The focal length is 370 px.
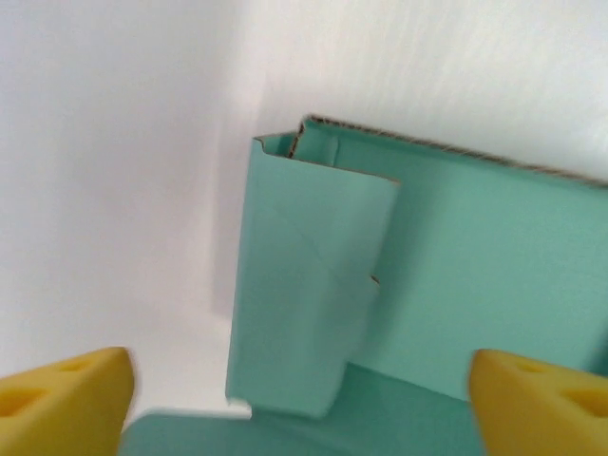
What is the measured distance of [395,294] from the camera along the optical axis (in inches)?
6.22

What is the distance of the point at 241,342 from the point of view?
128mm

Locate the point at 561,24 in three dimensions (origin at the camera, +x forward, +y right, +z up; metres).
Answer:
(0.118, 0.083, 0.065)

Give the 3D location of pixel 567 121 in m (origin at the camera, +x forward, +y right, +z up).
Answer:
(0.125, 0.091, 0.036)

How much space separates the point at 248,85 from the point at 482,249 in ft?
0.367

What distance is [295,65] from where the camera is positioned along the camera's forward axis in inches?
5.53

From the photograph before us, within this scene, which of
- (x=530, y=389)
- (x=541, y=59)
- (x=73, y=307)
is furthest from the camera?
(x=73, y=307)

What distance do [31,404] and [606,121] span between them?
0.173 m

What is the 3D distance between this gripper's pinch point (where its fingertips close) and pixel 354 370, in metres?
0.085

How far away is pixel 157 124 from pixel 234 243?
0.062 m

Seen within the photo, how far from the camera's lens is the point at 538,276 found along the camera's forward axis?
0.466 feet

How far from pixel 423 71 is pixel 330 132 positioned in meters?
0.039

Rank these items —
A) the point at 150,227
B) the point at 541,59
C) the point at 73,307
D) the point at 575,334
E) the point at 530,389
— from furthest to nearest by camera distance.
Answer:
the point at 73,307, the point at 150,227, the point at 575,334, the point at 541,59, the point at 530,389

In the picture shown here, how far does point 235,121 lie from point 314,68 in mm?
38

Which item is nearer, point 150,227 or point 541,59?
point 541,59

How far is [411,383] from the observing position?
16.9cm

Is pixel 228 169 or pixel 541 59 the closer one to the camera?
pixel 541 59

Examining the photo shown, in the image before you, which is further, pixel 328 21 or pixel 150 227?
pixel 150 227

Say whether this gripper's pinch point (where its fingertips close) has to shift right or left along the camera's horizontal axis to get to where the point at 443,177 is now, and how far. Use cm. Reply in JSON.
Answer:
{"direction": "right", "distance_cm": 5.1}

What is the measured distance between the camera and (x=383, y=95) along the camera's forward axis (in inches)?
5.37

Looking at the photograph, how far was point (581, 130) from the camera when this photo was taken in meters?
0.125

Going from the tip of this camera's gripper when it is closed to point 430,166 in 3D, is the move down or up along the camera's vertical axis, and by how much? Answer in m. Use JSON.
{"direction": "up", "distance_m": 0.058}

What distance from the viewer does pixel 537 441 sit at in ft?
0.228

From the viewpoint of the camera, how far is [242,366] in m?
0.131

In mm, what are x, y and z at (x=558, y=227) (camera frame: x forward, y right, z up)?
(135, 94, 0)

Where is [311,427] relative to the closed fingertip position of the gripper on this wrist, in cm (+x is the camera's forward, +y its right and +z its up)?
(4.4, 0.2, -3.9)

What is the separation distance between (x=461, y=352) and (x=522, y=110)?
3.92 inches
